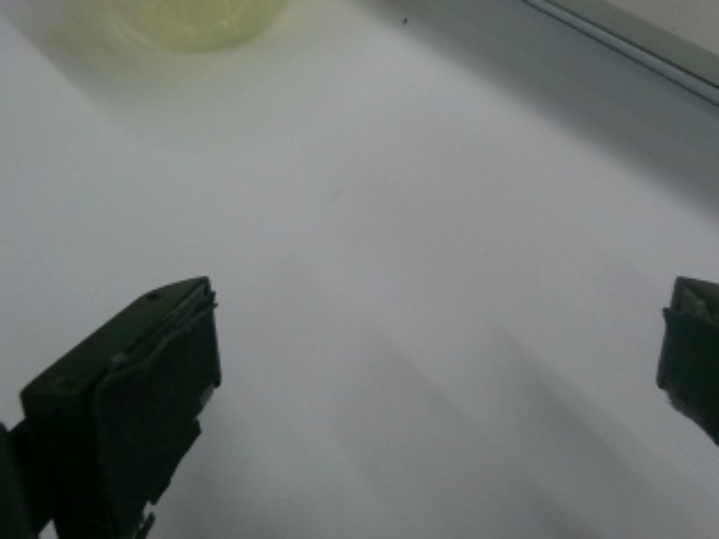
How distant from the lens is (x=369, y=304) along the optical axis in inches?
5.59

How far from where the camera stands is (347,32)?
7.97 inches

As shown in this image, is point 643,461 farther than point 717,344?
Yes

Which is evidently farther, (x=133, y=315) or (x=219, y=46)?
(x=219, y=46)

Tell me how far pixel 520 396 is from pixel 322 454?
53 millimetres

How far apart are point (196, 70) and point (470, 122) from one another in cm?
11.1

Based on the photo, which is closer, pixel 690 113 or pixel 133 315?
pixel 133 315

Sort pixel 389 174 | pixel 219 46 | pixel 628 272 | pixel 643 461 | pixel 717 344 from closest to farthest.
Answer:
pixel 717 344
pixel 643 461
pixel 628 272
pixel 389 174
pixel 219 46

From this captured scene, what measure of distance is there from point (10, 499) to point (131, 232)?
0.122 m

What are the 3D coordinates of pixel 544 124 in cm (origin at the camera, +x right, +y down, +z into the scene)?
(6.6, -5.2, 16.9)

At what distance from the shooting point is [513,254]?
0.476ft

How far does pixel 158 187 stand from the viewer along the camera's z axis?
170 mm

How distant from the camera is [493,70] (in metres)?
0.184

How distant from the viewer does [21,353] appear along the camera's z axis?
0.145 metres

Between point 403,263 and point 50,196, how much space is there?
0.123 meters

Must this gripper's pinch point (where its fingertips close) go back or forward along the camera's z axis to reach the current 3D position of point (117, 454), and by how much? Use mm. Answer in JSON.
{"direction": "back", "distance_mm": 49}

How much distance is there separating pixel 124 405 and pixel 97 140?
15.1 centimetres

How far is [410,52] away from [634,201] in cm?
10.3

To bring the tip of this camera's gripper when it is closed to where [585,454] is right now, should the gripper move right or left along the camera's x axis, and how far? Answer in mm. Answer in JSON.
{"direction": "right", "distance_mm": 39}

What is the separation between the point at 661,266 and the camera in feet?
0.454

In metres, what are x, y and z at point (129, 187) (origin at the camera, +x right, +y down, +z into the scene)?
(-0.078, -0.028, 0.172)

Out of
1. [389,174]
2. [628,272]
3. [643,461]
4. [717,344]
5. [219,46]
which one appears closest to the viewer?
[717,344]

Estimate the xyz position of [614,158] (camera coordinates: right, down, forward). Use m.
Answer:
(0.086, -0.038, 0.159)

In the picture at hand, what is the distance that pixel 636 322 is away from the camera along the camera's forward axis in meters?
0.131

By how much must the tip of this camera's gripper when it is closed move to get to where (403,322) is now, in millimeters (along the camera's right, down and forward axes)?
(-4, 9, 27)

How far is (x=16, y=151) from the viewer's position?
185 mm

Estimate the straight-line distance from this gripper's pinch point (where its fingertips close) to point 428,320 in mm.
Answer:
28
